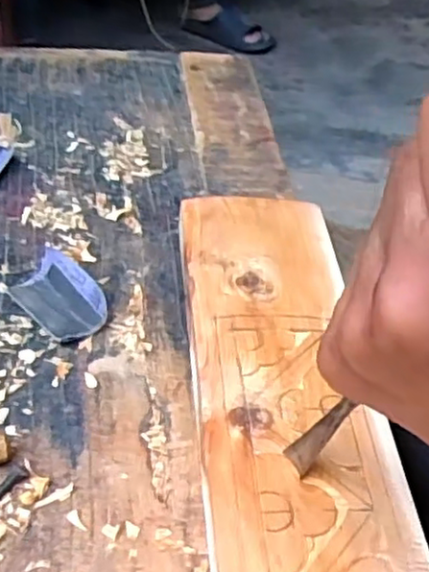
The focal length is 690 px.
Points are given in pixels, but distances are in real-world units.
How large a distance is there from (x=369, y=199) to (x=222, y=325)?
3.518ft

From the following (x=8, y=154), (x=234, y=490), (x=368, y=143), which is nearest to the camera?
(x=234, y=490)

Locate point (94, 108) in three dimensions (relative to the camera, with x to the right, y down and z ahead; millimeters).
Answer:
(-104, -152, 620)

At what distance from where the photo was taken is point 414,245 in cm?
17.9

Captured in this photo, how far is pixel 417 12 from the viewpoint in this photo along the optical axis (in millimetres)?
2231

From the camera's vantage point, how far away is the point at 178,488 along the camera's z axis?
13.52 inches

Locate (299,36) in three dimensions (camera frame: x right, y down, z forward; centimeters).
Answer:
(23.2, -67.0, 196.0)

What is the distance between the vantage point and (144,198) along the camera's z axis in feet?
1.729

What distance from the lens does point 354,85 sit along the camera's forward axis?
5.874 feet

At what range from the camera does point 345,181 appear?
1462 mm

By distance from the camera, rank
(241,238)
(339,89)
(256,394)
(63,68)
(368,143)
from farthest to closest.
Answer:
1. (339,89)
2. (368,143)
3. (63,68)
4. (241,238)
5. (256,394)

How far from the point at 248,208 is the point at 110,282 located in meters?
0.105

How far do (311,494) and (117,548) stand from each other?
95mm

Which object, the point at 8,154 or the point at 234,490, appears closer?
the point at 234,490

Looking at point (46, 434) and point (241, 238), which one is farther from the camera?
point (241, 238)

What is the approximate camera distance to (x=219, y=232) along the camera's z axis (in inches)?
17.85

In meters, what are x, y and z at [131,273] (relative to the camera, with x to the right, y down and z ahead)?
(-0.055, -0.008, 0.463)

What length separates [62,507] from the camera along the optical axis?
0.328 m

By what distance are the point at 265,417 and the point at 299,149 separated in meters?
1.250

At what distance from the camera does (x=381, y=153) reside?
150.7cm

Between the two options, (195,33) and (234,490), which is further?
(195,33)

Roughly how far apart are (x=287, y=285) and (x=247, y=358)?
67 mm

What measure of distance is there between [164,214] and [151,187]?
0.035m
